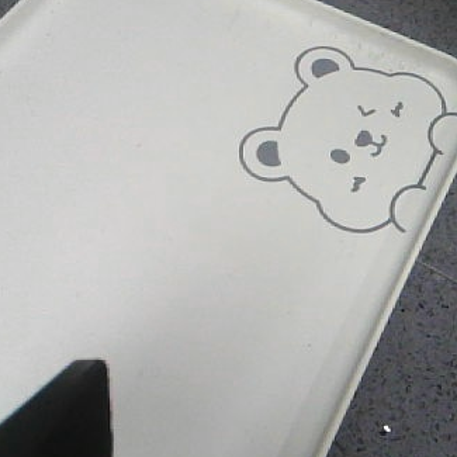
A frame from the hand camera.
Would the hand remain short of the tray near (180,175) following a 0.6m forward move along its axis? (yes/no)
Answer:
No.
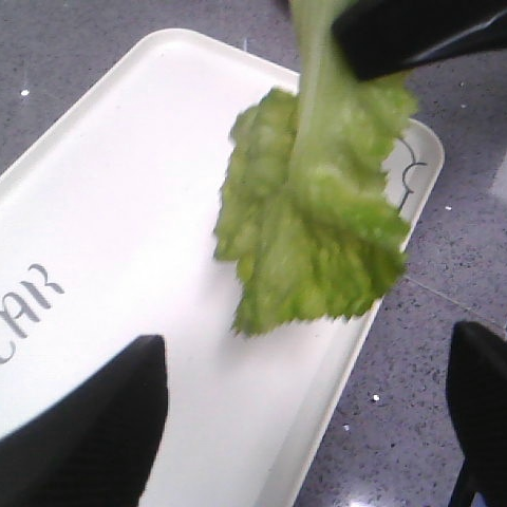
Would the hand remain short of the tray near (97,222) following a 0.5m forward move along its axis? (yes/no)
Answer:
No.
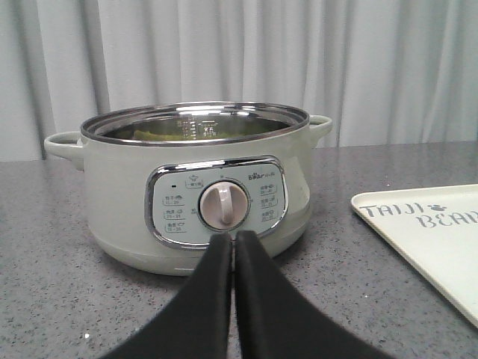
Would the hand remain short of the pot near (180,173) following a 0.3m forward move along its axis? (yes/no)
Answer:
No.
